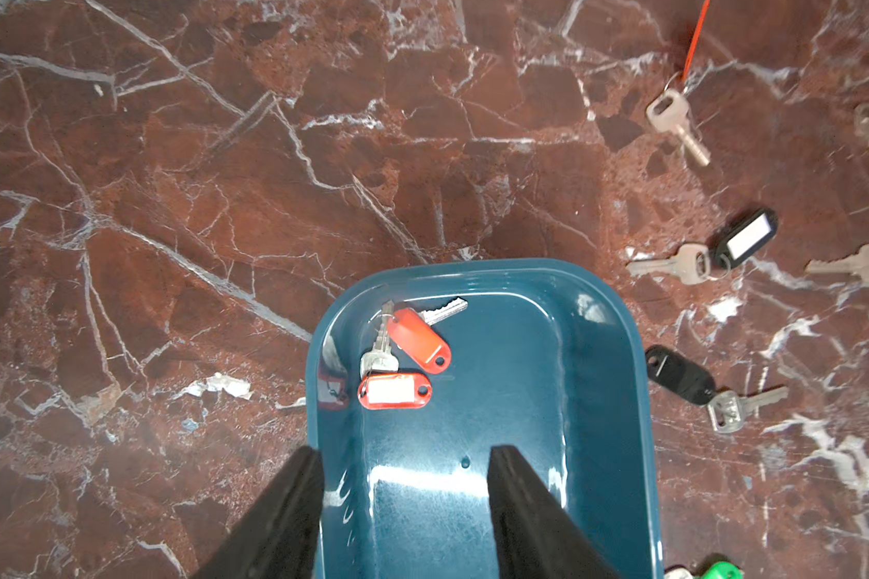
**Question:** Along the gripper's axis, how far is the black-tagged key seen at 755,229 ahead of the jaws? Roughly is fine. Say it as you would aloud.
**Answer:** Six inches

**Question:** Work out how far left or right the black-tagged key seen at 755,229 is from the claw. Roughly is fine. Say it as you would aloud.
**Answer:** Nine inches to the right

